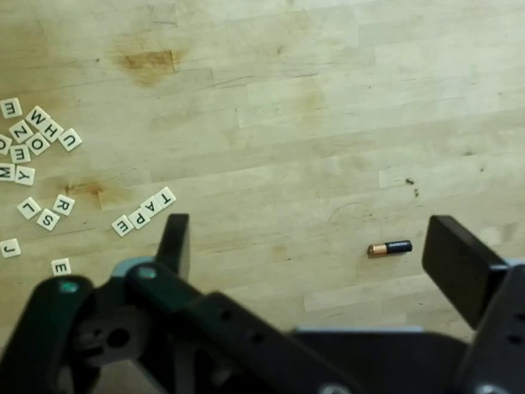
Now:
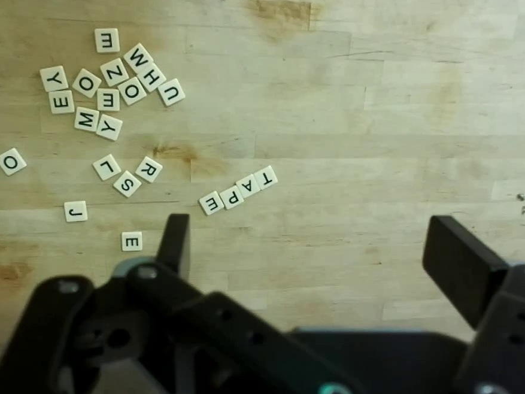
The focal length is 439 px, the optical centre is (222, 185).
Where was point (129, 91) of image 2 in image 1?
[35, 145]
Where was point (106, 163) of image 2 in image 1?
[27, 205]
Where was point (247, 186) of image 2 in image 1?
[150, 207]
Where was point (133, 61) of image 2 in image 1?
[34, 121]
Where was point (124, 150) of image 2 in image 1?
[41, 192]
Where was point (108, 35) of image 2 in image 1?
[10, 104]
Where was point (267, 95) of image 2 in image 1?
[151, 129]
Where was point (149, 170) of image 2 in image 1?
[63, 206]
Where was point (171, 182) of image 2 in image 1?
[85, 213]
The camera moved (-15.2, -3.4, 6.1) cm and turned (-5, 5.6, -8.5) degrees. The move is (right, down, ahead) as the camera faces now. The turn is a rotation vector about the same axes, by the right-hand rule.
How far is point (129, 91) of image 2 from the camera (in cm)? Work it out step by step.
Same point in image 1: (35, 145)
Lens distortion: small
Without the rotation = (35, 145) rotated by (5, -5.6, 8.5) degrees = (-10, 71)
Shift in x = -10 - 129 = -139 px
Pixels from centre = -10 - 222 = -232 px
Depth = (focal length * move right - pixels from centre * move ahead) / shift = (439 * (-15.2) - (-232) * 6.1) / (-139) = (-6672.8 - (-1415.2)) / (-139) = -5257.6 / (-139) = 37.8 cm
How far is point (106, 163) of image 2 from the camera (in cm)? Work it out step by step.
Same point in image 1: (27, 205)
Lens distortion: small
Without the rotation = (27, 205) rotated by (5, -5.6, 8.5) degrees = (-25, 133)
Shift in x = -25 - 106 = -131 px
Pixels from centre = -25 - 222 = -247 px
Depth = (focal length * move right - pixels from centre * move ahead) / shift = (439 * (-15.2) - (-247) * 6.1) / (-131) = (-6672.8 - (-1506.7)) / (-131) = -5166.1 / (-131) = 39.4 cm
